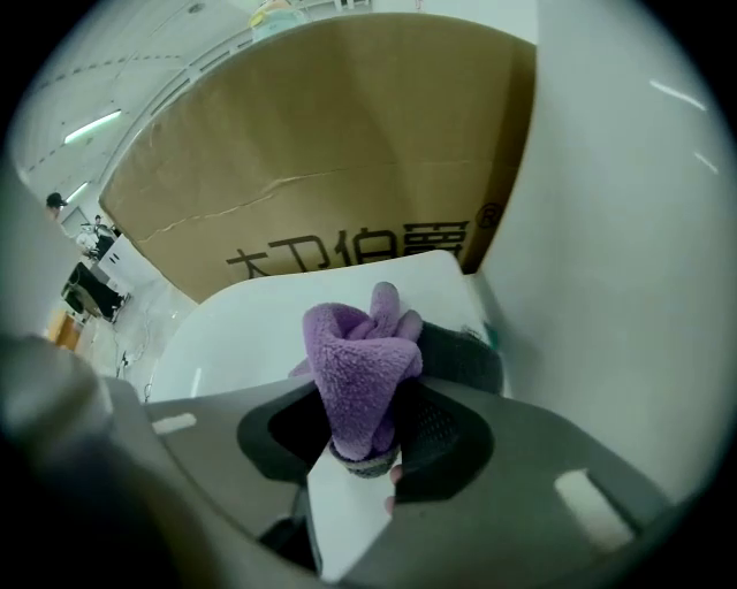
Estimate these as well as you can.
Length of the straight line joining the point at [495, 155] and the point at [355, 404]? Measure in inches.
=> 8.8
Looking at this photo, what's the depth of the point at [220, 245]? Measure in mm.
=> 204
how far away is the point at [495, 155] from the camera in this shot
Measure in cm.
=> 11.9
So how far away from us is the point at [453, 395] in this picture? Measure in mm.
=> 61
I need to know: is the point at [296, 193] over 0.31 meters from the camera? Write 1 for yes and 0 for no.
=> 0
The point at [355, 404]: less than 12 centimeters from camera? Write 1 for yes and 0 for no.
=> 1
